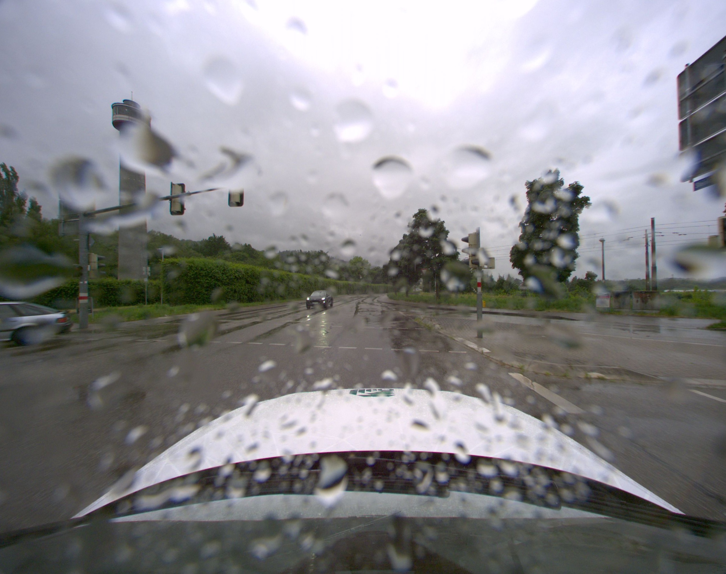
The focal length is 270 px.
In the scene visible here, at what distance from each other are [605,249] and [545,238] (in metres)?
3.23

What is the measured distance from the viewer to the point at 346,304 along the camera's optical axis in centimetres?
2719

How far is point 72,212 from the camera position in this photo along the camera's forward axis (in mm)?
12977

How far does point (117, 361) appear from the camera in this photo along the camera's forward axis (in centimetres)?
598

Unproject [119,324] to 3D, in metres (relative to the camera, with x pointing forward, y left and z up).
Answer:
(13.52, 12.38, -1.90)

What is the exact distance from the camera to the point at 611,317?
14338 millimetres

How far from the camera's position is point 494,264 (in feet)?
28.2

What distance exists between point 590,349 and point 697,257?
8.78 ft

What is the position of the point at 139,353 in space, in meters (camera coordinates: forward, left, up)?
(6.72, 5.65, -1.67)

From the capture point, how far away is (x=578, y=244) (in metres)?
18.6

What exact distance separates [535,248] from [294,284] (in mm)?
31376

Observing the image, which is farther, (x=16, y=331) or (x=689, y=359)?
(x=16, y=331)

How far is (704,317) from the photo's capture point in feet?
45.7

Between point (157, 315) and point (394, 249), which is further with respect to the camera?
point (394, 249)

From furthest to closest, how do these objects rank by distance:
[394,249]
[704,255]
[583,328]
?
[394,249] > [583,328] > [704,255]

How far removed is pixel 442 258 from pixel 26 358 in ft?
81.1

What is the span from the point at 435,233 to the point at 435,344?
1984cm

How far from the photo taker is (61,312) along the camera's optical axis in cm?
902

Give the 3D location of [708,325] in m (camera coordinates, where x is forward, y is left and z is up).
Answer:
(11.46, -14.36, -1.66)

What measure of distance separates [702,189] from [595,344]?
13.2 feet

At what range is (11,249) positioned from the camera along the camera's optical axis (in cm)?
6480

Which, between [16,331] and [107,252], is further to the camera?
[107,252]

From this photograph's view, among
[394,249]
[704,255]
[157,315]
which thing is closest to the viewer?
[704,255]
